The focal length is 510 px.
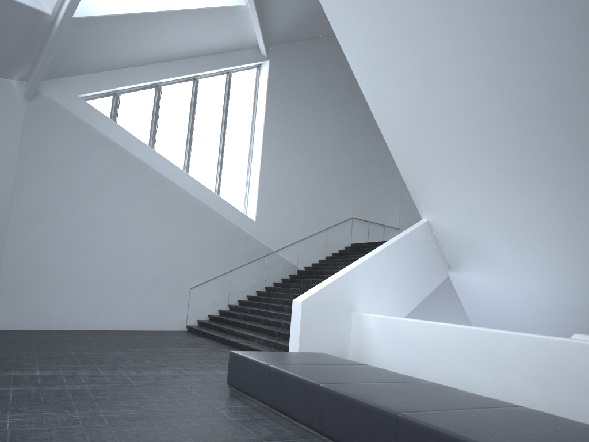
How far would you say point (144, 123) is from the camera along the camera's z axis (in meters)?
15.4

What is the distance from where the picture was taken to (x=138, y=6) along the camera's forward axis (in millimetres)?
12946

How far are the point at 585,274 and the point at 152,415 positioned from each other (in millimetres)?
9259

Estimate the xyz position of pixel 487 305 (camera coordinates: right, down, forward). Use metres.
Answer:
(5.88, 2.59, 15.55)

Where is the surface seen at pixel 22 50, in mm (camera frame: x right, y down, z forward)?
(-6080, -3802, 11411)

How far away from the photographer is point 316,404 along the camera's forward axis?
15.9 feet

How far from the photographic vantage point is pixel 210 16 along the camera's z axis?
582 inches

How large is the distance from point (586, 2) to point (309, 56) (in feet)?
46.5

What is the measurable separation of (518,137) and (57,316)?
11.4m

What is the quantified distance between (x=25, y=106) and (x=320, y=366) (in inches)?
415

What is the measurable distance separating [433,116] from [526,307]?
640cm

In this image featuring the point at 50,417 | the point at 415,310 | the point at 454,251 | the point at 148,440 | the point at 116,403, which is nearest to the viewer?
the point at 148,440

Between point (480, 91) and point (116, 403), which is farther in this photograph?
point (480, 91)

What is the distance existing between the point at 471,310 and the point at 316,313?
28.8 feet

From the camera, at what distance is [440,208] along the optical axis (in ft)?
43.6

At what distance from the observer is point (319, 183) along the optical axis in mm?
19908

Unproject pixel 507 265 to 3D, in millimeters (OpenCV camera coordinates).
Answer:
(5355, 1123, 12853)

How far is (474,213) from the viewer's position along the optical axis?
12.2m

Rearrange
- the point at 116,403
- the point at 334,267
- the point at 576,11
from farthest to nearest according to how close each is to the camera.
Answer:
the point at 334,267
the point at 576,11
the point at 116,403

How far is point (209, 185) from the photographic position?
1702cm

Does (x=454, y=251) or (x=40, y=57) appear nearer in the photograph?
(x=40, y=57)

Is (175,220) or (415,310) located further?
(415,310)

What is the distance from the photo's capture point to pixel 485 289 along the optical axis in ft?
48.7
